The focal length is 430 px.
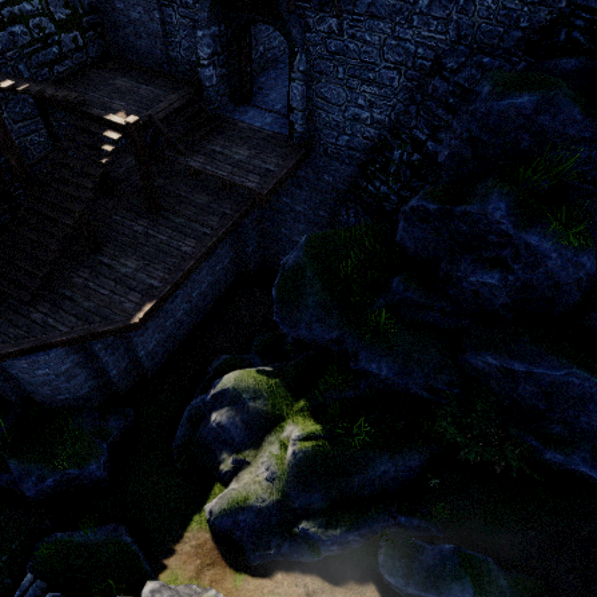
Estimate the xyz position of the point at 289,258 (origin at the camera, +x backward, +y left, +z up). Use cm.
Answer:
(-1274, 28, 121)

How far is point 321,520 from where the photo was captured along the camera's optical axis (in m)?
10.6

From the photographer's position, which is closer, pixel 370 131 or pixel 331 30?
pixel 331 30

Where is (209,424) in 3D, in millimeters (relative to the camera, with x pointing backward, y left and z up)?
(-12330, 2580, -3609)

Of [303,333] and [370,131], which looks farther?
[370,131]

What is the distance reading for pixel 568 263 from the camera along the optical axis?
801 cm

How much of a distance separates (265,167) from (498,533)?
439 inches

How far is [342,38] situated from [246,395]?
9.66 m

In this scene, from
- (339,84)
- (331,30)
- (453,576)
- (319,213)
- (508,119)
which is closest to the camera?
(508,119)

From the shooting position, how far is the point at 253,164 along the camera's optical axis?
41.3 ft

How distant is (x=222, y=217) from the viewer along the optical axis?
14.5 m

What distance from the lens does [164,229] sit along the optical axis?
14001 millimetres

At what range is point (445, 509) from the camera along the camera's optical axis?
403 inches

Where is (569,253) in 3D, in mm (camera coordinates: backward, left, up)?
(-7875, -5001, 845)

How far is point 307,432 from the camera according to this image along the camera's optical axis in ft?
34.6

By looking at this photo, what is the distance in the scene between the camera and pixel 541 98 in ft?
25.8

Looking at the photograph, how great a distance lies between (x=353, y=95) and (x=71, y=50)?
29.7 feet

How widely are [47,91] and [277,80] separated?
7.96m

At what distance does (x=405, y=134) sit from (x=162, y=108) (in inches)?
279

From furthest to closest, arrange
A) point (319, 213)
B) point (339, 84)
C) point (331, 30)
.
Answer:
point (319, 213), point (339, 84), point (331, 30)

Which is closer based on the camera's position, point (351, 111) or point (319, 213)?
point (351, 111)

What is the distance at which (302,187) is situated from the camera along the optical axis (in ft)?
48.6

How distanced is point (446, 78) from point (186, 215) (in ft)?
28.9
